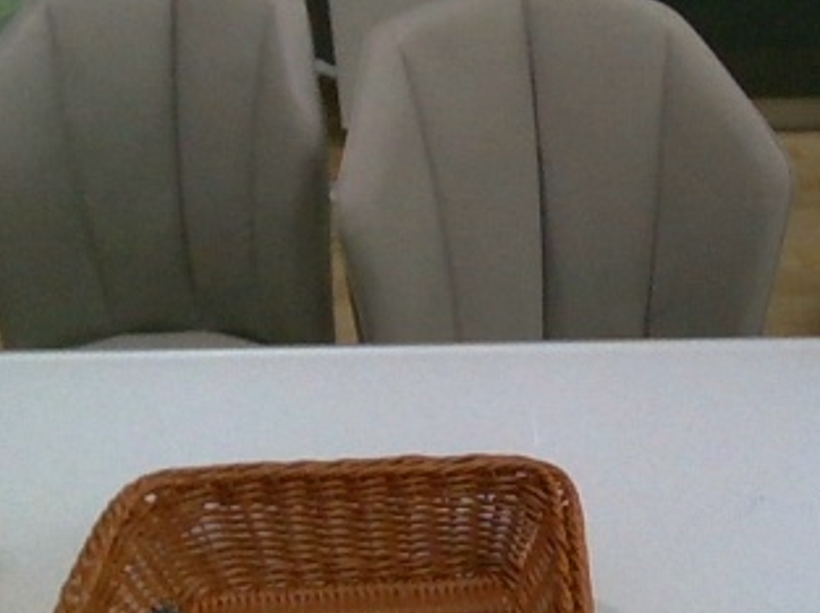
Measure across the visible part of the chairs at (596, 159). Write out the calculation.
Physical size ≈ 42.9 cm
Endpoints: (343, 166), (783, 154)
Size in pixels = sqrt((783 - 343)^2 + (166 - 154)^2) = 440 px
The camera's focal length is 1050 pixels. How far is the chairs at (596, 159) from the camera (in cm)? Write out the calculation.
Distance from the camera = focal length * physical size / size in pixels = 1050 * 42.9 / 440 = 102.4 cm
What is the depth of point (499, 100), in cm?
104.3
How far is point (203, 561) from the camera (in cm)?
55.6
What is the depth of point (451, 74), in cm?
103.0
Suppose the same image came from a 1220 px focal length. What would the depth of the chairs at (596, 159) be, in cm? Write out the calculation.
Distance from the camera = focal length * physical size / size in pixels = 1220 * 42.9 / 440 = 119.0 cm
